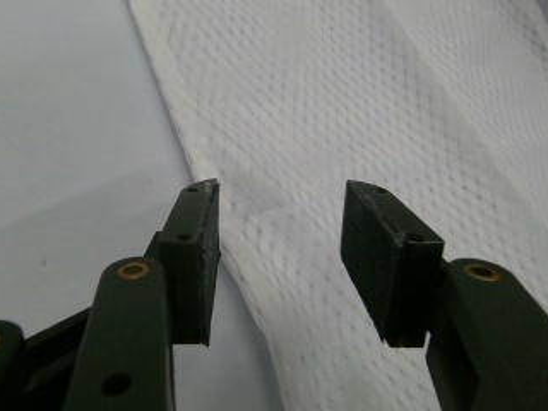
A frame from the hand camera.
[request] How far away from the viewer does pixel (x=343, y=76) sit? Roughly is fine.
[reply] 20 cm
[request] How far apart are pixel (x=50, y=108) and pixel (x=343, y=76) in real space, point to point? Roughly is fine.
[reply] 14 cm
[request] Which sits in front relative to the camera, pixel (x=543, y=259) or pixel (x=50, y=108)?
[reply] pixel (x=50, y=108)
